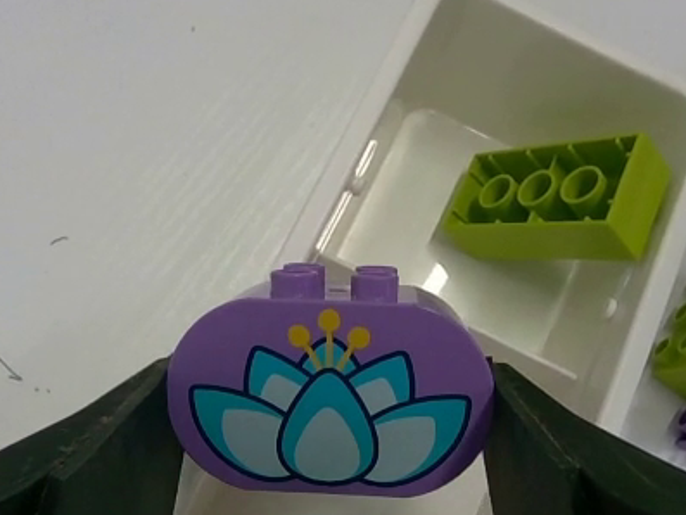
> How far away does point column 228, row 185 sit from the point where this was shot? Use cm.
I'd say 24 cm.
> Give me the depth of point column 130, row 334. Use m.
0.23 m, roughly.
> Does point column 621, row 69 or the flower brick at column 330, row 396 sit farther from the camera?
It would be point column 621, row 69.
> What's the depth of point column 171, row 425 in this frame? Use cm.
Roughly 13 cm.
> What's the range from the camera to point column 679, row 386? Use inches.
It's 9 in away.
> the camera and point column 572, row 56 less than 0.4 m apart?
Yes
